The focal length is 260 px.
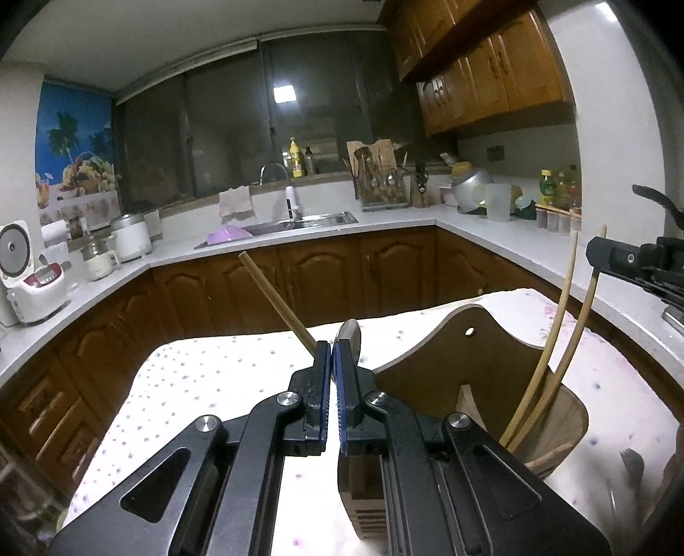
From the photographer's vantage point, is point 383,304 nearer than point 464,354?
No

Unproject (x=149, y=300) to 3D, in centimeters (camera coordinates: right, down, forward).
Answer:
(-90.9, 9.9, 111.5)

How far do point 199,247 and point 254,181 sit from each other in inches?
27.42

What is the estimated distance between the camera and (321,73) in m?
1.435

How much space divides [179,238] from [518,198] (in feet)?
6.690

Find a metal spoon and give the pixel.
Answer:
(350, 337)

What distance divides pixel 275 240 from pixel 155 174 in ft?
4.555

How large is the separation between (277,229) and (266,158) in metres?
0.609

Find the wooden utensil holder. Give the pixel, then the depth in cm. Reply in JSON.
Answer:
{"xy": [483, 355], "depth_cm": 13.1}

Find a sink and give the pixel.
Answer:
(301,223)

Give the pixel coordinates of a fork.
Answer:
(632, 464)

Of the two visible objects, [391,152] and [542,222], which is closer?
[542,222]

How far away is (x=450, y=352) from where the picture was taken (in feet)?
0.434

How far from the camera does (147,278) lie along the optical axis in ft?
3.635

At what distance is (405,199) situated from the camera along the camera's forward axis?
4.794 feet

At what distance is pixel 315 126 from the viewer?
5.148 ft

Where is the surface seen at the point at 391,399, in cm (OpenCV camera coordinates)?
(2.0, 3.8, 7.7)

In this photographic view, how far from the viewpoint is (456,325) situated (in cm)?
12.8

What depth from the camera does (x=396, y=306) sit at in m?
1.245

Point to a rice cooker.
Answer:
[25,273]

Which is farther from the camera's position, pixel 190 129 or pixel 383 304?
pixel 190 129

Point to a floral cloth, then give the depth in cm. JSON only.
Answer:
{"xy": [205, 376], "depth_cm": 36.6}

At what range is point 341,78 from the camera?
145.0 centimetres
